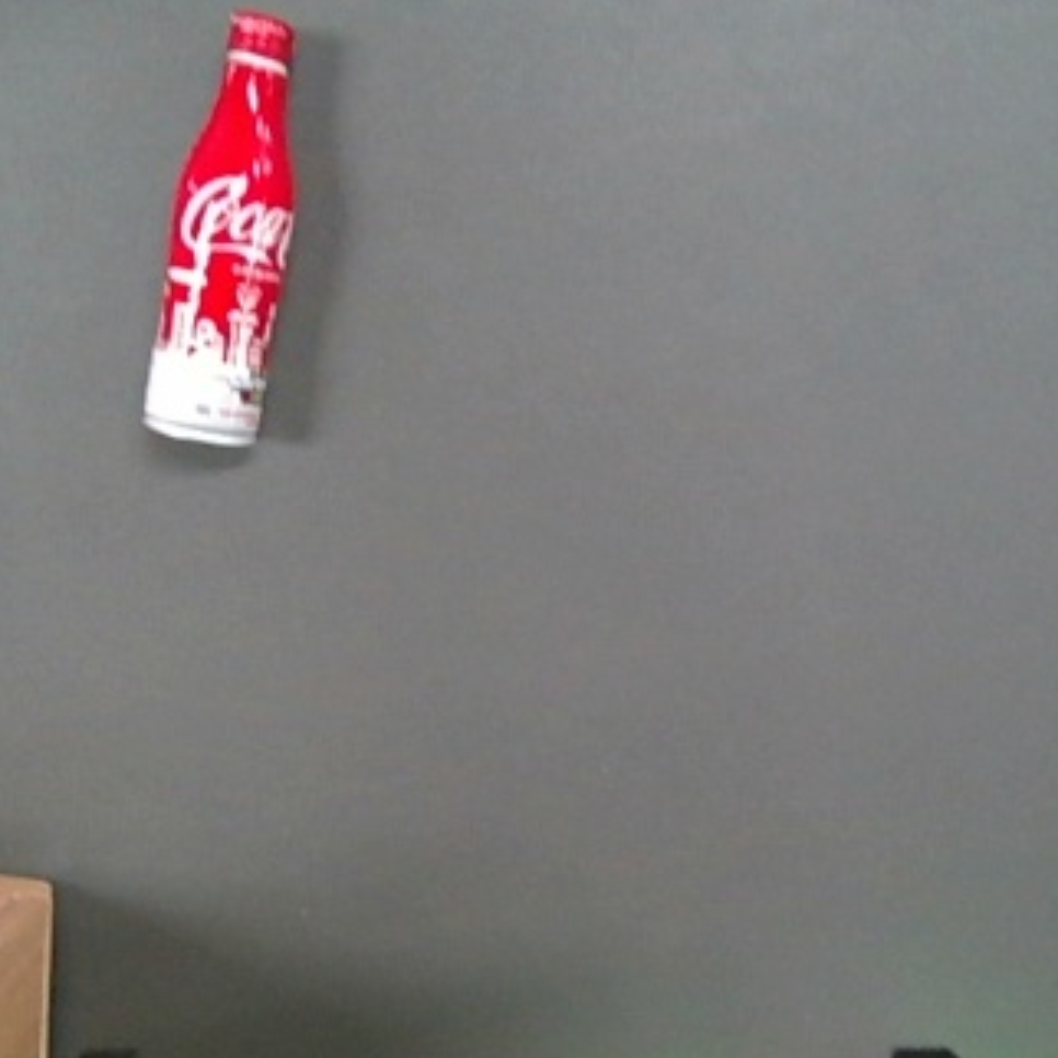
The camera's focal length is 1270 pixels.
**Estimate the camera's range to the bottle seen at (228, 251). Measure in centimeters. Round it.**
56 centimeters

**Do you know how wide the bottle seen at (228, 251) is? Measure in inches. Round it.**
2 inches

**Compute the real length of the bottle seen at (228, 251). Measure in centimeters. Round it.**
19 centimeters

